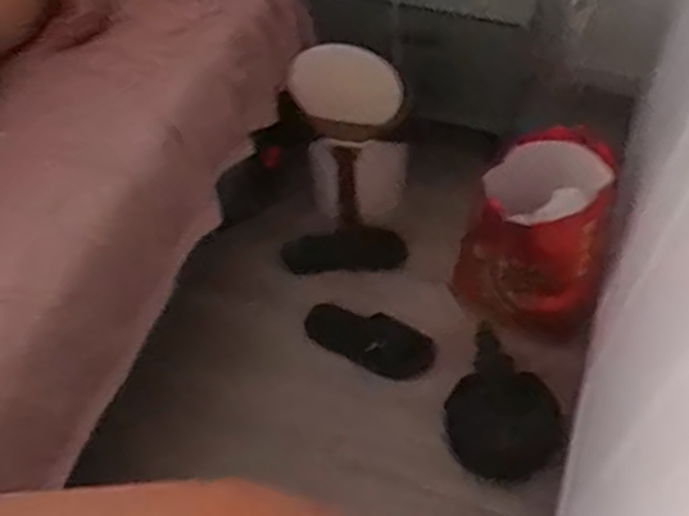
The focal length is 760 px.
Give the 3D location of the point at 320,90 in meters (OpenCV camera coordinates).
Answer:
(-0.047, -0.324, 1.459)

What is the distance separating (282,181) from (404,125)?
0.305 m

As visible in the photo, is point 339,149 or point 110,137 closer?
point 110,137

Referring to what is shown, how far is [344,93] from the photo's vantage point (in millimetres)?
1473

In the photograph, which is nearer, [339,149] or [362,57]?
[362,57]

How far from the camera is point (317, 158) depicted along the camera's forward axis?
1597 mm

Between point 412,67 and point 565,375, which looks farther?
point 412,67

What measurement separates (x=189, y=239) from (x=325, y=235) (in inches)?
14.98

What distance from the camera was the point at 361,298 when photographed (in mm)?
1650

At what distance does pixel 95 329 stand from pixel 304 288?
562mm

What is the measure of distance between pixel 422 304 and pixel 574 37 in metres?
0.621

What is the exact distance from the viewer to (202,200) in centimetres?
147.9

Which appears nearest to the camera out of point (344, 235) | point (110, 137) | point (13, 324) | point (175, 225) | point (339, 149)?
point (13, 324)

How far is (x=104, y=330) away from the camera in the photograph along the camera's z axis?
48.17 inches

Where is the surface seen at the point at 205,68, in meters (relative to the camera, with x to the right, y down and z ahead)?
(-0.255, -0.348, 1.387)

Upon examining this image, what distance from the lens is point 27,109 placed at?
3.984ft

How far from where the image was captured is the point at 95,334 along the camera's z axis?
121.6cm

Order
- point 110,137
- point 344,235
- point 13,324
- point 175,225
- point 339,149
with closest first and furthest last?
point 13,324 < point 110,137 < point 175,225 < point 339,149 < point 344,235

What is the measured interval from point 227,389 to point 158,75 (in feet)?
2.323

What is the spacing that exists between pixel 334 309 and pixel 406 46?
589 millimetres

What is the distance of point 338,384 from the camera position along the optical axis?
166.6 centimetres

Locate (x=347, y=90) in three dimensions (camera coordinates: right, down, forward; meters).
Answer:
(0.005, -0.327, 1.474)

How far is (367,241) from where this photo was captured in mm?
1768
